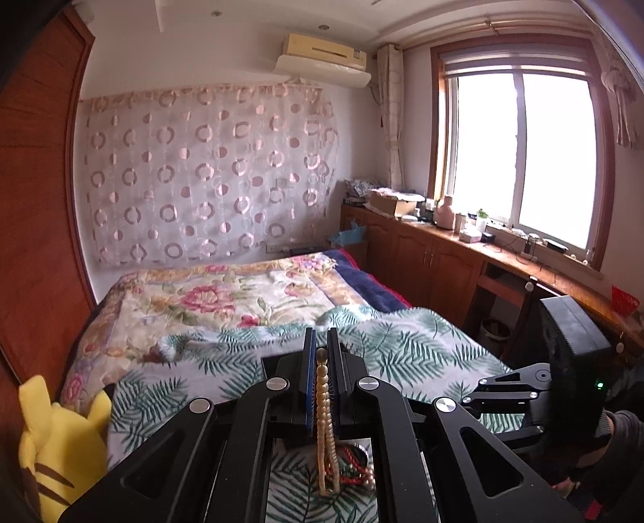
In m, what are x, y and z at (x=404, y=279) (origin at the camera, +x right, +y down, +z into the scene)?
(0.617, 0.039, 1.770)

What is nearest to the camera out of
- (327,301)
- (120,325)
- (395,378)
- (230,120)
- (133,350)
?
(395,378)

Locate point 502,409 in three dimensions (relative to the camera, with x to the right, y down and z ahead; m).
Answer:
(0.150, 0.112, 0.140)

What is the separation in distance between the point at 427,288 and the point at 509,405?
155.4 centimetres

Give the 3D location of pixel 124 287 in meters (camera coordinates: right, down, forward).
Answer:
(-1.028, 0.067, 0.989)

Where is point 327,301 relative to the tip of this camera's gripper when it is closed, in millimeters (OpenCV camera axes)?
(29, 90, 989)

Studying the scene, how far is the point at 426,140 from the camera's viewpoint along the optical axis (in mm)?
1774

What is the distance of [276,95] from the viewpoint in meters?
1.669

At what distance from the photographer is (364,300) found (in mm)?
1151

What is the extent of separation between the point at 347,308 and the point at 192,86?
2.009 metres

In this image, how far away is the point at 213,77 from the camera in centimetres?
138.5

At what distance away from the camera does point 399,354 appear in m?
0.423

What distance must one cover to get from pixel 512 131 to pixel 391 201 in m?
1.154

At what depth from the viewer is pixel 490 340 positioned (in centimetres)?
129.2

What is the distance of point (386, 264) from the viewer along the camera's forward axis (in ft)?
6.283

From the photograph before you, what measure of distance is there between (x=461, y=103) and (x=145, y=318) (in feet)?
8.462

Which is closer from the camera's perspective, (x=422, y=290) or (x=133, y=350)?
(x=133, y=350)

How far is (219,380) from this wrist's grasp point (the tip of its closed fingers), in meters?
0.298

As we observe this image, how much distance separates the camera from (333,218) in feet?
7.760

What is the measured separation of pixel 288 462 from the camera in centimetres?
23.3

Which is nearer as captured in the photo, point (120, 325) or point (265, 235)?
point (120, 325)

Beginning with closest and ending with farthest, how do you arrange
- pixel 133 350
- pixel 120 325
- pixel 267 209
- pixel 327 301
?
1. pixel 133 350
2. pixel 120 325
3. pixel 327 301
4. pixel 267 209

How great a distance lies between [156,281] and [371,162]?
2.173 meters

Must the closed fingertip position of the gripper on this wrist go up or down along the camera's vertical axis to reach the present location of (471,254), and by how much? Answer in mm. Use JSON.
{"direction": "up", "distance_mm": 146}

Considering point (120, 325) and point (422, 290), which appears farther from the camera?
point (422, 290)

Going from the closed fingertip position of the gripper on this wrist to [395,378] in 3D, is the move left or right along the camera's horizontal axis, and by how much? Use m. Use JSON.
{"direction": "right", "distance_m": 0.122}

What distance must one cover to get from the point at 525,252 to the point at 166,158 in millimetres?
2635
